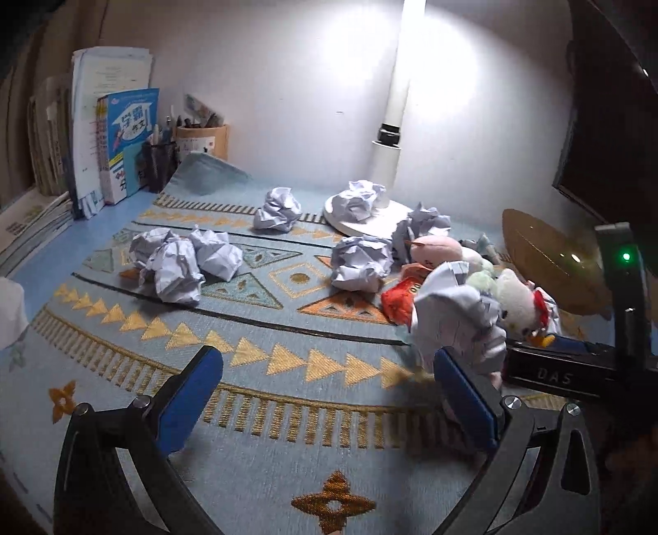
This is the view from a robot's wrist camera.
Prompt: Need to know the nearer one: the patterned blue mat at column 287, row 370 or the white lamp at column 394, row 123.
Response: the patterned blue mat

Prompt: What is the distance between the white lamp at column 394, row 123 and point column 462, row 278, measured point to point?
Response: 35.1 centimetres

Prompt: Tell me which of the plain white wall at column 287, row 82 and point column 483, row 436 is more distant from the lens.
Response: the plain white wall at column 287, row 82

Prompt: Which one is deeper in the image, point column 300, row 276 or point column 462, row 278?
Response: point column 300, row 276

Prompt: Guess how far point column 471, row 223 is from the lens.
Response: 47.2 centimetres

Prompt: Point column 318, row 142 closer than 100 centimetres to the lens? Yes or no?
Response: yes

Prompt: Taking 30 centimetres as the threshold, is point column 507, row 204 beyond it from the camera? Yes or no?
Response: yes

Prompt: If you stretched a string from the patterned blue mat at column 287, row 370 straight to the plain white wall at column 287, row 82, how long would it be?
Response: 46.4 centimetres

